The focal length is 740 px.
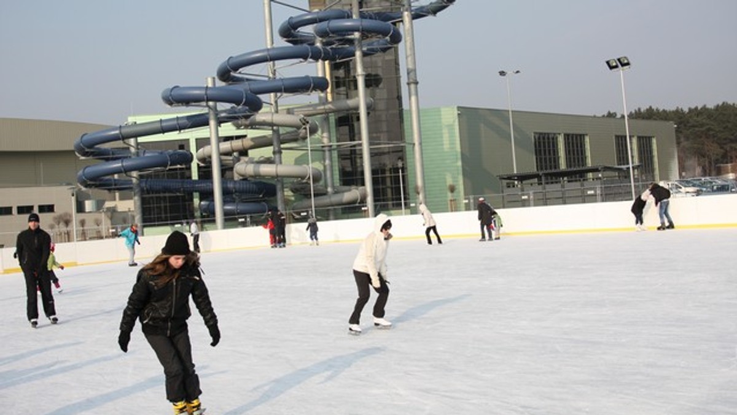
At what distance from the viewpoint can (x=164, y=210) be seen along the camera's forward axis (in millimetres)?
50000

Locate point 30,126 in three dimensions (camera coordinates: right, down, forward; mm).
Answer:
(-31866, -7670, 70000)

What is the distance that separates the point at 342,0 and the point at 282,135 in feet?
38.8

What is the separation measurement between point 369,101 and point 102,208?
71.4ft

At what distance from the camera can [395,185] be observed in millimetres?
50688

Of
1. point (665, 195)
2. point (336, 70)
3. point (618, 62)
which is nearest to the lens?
point (665, 195)

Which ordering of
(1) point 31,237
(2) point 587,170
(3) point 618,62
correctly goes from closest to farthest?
(1) point 31,237, (3) point 618,62, (2) point 587,170

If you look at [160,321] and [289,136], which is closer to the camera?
[160,321]

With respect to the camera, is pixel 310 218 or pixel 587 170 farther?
pixel 587 170

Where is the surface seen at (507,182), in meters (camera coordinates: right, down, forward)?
(10.00, -1.79, 53.38)

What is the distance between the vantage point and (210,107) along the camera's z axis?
39.0m

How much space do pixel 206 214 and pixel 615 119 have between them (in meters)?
43.0

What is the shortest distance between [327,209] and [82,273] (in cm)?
1588

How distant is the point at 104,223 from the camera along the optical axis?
190 feet

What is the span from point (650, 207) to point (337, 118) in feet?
95.2

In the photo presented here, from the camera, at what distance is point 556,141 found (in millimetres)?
63312

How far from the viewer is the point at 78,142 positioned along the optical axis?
41.1m

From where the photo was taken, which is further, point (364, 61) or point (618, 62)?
point (364, 61)

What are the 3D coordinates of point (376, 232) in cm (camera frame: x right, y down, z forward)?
(8, 28, 808)

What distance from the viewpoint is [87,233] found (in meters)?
32.0

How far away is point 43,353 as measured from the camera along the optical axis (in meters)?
8.47

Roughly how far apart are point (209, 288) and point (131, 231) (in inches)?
467

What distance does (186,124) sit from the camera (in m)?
40.7
